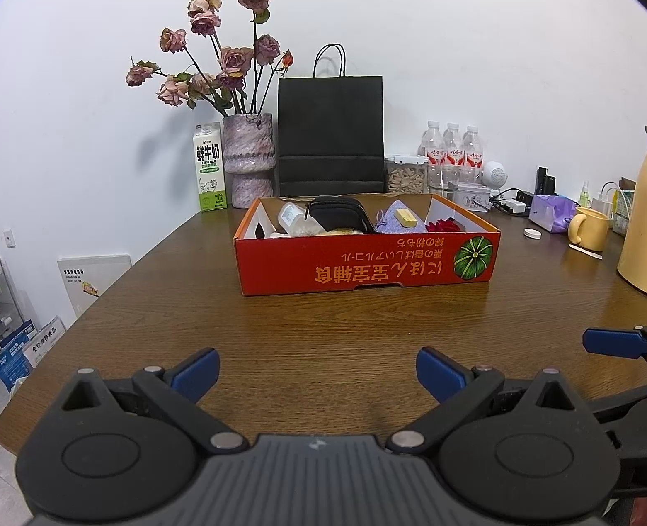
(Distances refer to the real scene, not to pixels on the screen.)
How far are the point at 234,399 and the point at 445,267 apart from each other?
0.291 m

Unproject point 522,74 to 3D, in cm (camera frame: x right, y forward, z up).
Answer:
(64.1, 70.7, 61.2)

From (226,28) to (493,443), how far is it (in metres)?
1.012

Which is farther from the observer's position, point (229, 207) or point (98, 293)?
point (98, 293)

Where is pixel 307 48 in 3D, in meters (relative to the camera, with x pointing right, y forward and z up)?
(-0.041, 0.718, 0.601)

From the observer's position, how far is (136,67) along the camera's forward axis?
537 millimetres

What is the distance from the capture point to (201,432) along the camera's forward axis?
5.9 cm

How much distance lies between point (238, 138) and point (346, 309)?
566 millimetres

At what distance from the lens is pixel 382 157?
0.732 m

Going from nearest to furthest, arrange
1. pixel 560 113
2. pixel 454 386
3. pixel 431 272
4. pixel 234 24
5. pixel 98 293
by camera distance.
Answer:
pixel 454 386
pixel 431 272
pixel 234 24
pixel 560 113
pixel 98 293

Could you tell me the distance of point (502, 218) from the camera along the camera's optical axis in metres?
0.704

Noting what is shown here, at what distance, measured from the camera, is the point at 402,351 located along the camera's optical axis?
0.896 ft

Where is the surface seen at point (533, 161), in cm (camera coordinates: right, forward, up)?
(70.5, 82.4, 34.6)

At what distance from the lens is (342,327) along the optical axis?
1.023 ft

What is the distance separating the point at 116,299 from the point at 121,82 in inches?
32.46

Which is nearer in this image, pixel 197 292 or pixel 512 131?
pixel 197 292

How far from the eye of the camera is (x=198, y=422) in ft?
0.206

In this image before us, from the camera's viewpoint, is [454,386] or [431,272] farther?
[431,272]

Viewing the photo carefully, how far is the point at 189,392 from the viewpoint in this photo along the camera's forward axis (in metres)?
0.107

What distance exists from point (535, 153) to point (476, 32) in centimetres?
43.8

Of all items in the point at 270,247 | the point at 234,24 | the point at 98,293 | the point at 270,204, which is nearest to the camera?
the point at 270,247

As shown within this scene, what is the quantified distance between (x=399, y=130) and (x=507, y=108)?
0.381m

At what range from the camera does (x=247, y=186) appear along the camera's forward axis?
2.523ft
